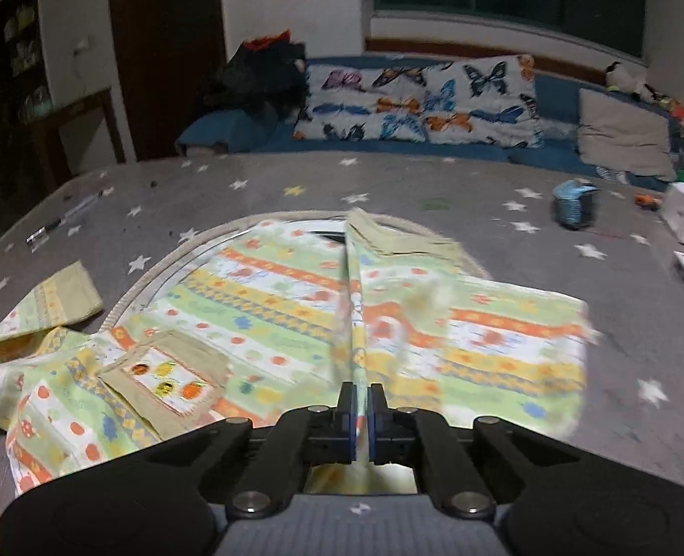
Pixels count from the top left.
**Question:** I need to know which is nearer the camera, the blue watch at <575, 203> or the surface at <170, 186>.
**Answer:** the blue watch at <575, 203>

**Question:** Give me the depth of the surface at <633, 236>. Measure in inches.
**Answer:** approximately 13.0 inches

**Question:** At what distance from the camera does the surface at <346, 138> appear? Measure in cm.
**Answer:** approximately 158.6 centimetres

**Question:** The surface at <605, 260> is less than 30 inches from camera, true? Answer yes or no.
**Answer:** yes

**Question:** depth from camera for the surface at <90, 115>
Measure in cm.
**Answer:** approximately 216.2 centimetres

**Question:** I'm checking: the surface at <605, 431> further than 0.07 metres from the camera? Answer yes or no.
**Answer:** yes

